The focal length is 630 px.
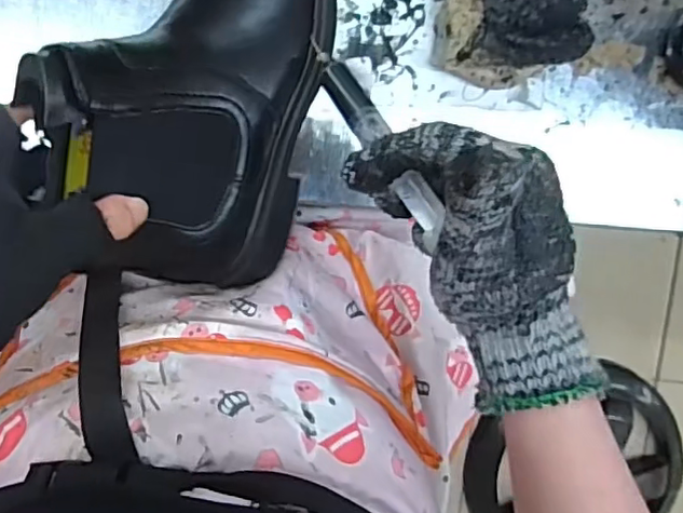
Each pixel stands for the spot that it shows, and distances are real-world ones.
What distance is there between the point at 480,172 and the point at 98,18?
0.290 metres

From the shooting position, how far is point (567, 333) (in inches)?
12.53

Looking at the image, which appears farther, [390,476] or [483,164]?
[390,476]

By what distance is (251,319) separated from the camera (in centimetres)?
36.7

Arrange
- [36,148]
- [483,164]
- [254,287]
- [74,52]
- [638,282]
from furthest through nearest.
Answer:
[638,282], [254,287], [36,148], [74,52], [483,164]

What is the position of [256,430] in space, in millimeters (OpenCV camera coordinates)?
(-43, 85, 315)

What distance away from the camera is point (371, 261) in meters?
0.493

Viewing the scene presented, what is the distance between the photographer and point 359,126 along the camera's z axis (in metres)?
0.339

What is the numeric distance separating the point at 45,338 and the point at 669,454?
1393 mm

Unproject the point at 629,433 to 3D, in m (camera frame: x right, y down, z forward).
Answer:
(0.561, 0.349, 1.414)

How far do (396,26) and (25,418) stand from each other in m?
0.348

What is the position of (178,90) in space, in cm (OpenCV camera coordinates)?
(-8.4, -8.6, 31.6)

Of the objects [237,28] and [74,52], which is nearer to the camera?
[74,52]

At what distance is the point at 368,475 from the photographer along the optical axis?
34.4cm

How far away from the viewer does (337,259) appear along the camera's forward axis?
474 millimetres

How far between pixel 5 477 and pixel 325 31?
29.3cm

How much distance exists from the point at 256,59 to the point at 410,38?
0.497 feet

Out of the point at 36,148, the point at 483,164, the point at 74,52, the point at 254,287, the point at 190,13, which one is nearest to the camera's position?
the point at 483,164

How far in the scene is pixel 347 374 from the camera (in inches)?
14.87

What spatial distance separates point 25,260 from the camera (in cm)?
28.4

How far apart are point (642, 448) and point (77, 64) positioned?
56.23 inches

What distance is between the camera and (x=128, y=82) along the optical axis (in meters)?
0.290

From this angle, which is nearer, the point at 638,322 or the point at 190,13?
the point at 190,13
